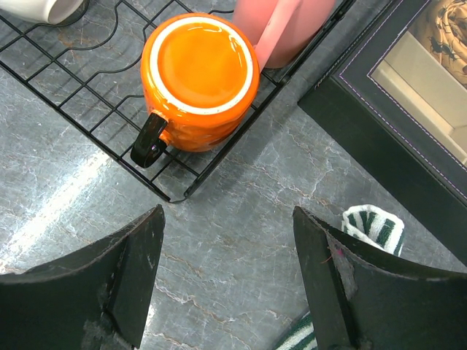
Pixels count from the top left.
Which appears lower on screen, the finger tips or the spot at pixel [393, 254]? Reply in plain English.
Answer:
In the frame, the spot at pixel [393, 254] appears lower than the finger tips.
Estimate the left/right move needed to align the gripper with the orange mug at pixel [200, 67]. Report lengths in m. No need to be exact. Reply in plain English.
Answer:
About 0.02 metres to the left, I think.
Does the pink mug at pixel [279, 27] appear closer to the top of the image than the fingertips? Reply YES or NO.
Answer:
YES.
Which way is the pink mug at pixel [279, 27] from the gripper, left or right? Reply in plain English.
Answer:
The pink mug at pixel [279, 27]? right.
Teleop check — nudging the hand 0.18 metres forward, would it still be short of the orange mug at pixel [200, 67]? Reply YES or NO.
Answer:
NO.
